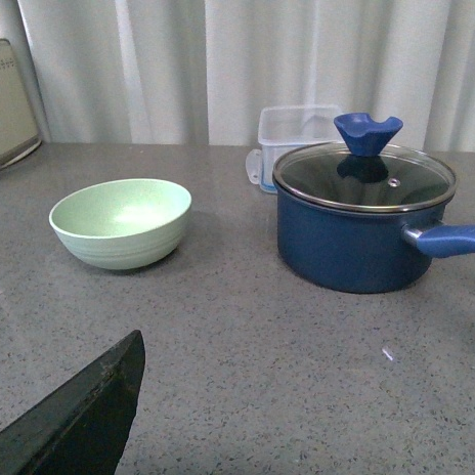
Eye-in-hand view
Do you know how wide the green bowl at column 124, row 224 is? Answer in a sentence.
From the image, the width of the green bowl at column 124, row 224 is estimated at 120 millimeters.

